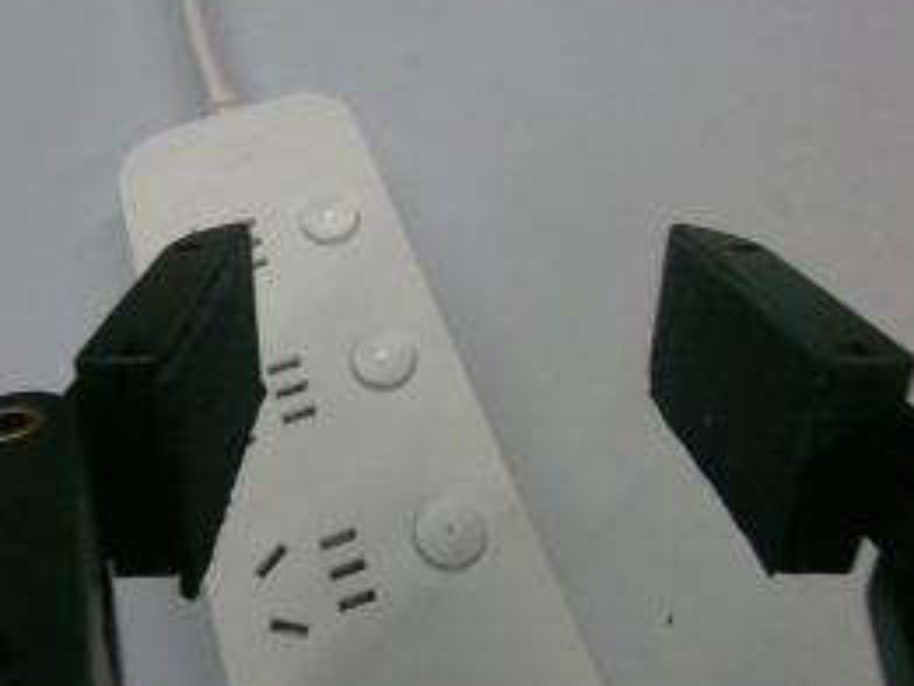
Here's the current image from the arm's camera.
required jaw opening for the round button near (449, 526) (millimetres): 14
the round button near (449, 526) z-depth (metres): 0.157
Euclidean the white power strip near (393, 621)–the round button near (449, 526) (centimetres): 2.2
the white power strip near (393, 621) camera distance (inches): 5.9
